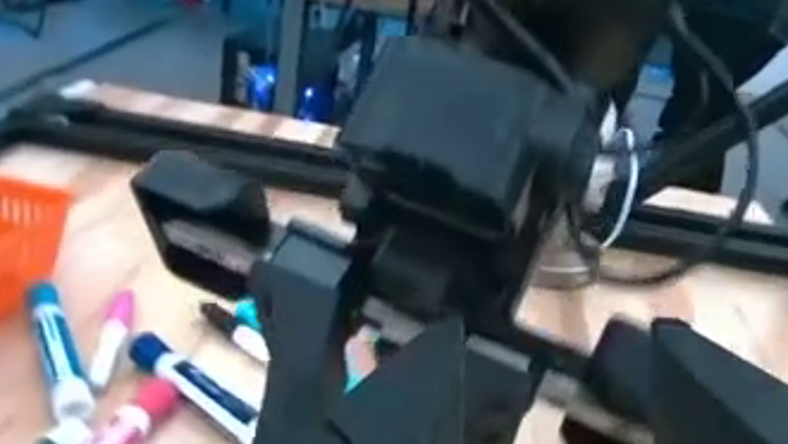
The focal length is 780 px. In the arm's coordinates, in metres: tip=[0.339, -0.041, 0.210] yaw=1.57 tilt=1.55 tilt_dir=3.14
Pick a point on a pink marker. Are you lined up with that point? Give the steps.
Pink marker: pixel (120, 311)
Where the gripper would land if it went straight down: below the picture
Offset right in the picture: about -0.206 m
Offset up in the picture: about 0.310 m
Picture right, in the arm's axes = (cos(yaw), sin(yaw)) = (cos(1.57), sin(1.57)) = (0.001, 1.000)
Picture up, in the arm's axes = (-sin(yaw), cos(yaw)) = (-1.000, 0.001)
Move = offset right * picture right + offset up * picture up = -0.206 * (0.001, 1.000) + 0.310 * (-1.000, 0.001) = (-0.310, -0.206) m
New position = tip + move = (0.339, -0.041) + (-0.310, -0.206) = (0.029, -0.247) m
Length of the move = sqrt((-0.310)^2 + (-0.206)^2) = 0.372 m
Lined up (within 0.02 m)? 0.372 >= 0.02, so no
